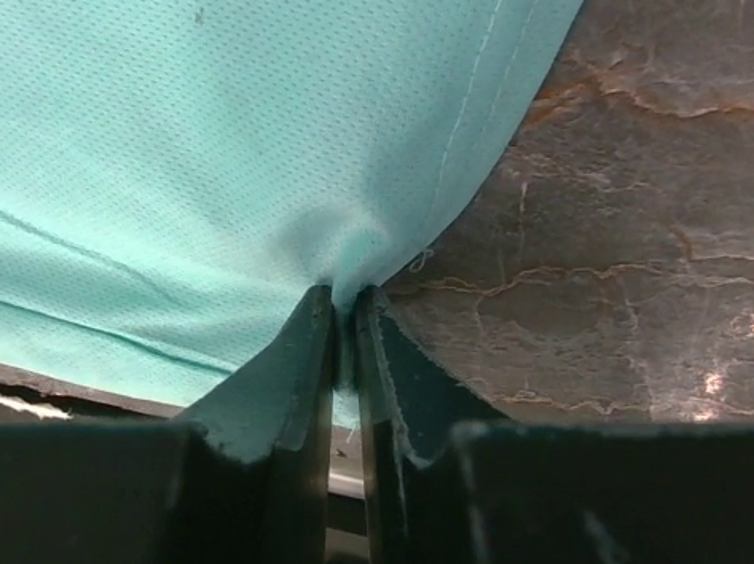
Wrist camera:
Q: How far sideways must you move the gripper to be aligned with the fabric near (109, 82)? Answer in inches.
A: left 1.8 in
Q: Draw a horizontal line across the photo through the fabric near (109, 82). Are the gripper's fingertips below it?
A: yes
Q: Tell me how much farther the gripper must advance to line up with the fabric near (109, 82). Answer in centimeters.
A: 2.5 cm
